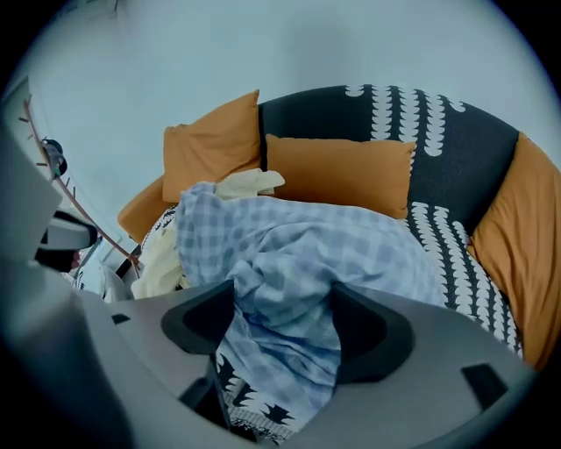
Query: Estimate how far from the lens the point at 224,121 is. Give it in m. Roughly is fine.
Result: About 0.33 m.
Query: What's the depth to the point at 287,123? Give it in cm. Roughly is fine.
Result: About 34 cm.
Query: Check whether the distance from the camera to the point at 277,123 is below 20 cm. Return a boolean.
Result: False
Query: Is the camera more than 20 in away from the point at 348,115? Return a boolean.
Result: False
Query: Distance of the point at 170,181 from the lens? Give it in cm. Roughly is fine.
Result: About 46 cm.
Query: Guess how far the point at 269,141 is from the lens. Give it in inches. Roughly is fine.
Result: About 12 in.
